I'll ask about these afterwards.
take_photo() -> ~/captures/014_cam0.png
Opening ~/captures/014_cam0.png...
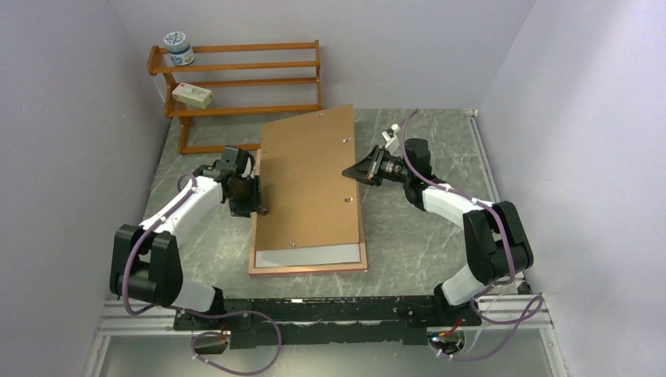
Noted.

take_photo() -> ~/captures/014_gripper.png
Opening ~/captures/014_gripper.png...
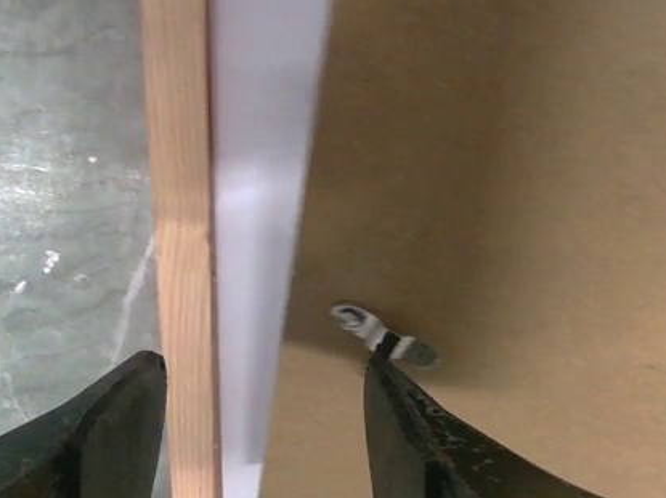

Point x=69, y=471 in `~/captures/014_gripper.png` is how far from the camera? 0.081 m
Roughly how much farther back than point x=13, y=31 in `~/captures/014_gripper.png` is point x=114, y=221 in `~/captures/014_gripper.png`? 0.030 m
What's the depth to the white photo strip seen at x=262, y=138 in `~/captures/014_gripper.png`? 0.194 m
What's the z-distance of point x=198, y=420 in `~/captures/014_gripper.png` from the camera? 0.218 m
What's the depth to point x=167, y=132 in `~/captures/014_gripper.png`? 0.168 m
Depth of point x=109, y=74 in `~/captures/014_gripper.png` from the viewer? 0.175 m
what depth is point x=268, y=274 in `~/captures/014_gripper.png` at 0.216 m
